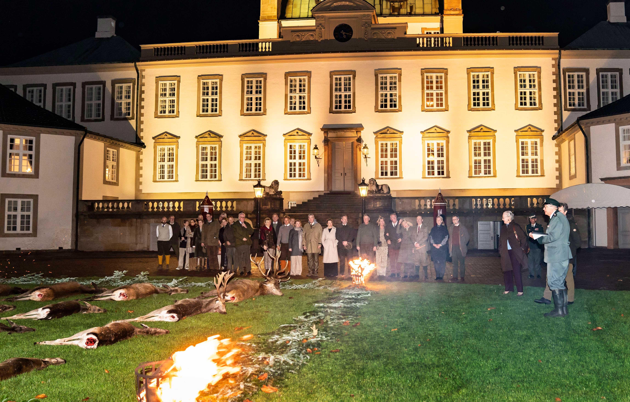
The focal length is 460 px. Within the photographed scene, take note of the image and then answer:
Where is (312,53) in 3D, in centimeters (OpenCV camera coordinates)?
(-15, -943, 2964)

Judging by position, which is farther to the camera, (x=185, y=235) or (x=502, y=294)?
(x=185, y=235)

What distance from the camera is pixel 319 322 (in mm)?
8008

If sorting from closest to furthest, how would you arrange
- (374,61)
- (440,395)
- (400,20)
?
(440,395) → (374,61) → (400,20)

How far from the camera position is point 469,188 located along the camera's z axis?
1136 inches

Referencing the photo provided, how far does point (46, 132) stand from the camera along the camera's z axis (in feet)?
83.1

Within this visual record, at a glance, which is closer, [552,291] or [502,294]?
[552,291]

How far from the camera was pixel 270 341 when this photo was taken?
22.0ft

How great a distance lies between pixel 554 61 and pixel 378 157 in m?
12.4

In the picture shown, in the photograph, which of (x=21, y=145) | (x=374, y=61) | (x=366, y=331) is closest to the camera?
(x=366, y=331)

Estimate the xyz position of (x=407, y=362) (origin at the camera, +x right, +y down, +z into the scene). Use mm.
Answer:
(1167, 2028, 5824)

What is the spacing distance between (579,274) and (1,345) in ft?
49.0

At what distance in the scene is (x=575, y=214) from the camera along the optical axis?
78.8 ft

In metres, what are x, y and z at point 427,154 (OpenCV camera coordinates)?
(7.11, -2.92, 29.16)

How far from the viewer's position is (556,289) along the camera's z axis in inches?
330

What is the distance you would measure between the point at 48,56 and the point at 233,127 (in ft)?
54.5

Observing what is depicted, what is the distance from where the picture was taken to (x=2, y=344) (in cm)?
641

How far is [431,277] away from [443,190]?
51.2 ft

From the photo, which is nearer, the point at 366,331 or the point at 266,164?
the point at 366,331

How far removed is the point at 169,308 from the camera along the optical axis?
8.01 m

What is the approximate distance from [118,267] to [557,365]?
15.1m

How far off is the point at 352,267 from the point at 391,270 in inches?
116

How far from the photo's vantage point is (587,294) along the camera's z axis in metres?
10.5
